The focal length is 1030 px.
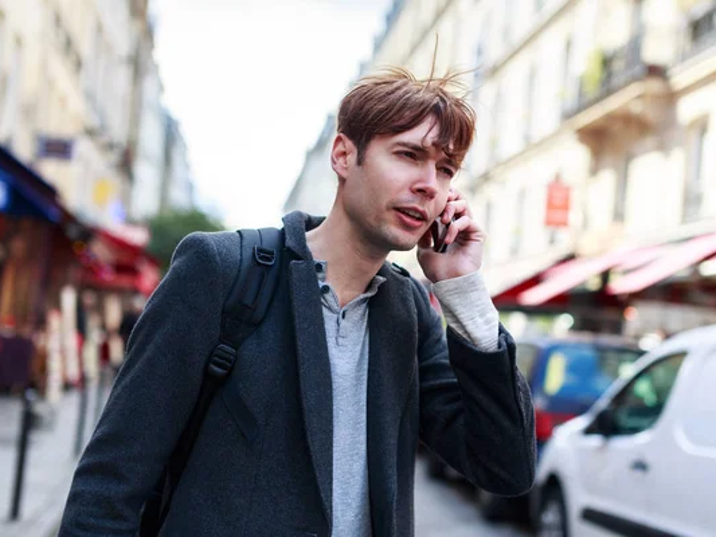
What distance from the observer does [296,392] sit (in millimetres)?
1991

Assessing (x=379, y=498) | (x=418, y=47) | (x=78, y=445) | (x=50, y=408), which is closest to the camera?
(x=379, y=498)

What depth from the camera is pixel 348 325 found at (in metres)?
2.15

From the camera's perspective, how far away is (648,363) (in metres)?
5.85

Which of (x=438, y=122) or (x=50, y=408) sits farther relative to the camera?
(x=50, y=408)

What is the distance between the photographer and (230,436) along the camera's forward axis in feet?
6.41

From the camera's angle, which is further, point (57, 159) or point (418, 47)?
point (418, 47)

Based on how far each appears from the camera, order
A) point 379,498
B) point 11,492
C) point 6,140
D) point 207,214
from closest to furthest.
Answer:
point 379,498
point 11,492
point 6,140
point 207,214

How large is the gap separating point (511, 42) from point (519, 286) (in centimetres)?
1511

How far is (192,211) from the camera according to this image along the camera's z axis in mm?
59018

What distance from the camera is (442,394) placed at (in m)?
2.30

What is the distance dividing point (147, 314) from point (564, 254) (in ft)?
68.2

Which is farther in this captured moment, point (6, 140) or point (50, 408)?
point (6, 140)

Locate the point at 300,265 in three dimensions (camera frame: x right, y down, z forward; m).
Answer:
(-0.12, -0.01, 2.08)

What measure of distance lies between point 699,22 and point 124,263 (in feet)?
46.1

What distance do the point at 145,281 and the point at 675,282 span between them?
16.9m

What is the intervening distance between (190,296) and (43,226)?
19028 millimetres

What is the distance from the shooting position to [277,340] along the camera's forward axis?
2.02 meters

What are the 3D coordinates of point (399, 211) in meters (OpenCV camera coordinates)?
(0.09, -0.12, 2.12)

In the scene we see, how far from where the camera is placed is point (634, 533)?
5347mm

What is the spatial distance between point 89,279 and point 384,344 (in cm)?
2750

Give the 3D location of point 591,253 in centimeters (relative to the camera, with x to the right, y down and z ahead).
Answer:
(465, -31, 2045)

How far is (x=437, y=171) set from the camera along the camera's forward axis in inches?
85.4
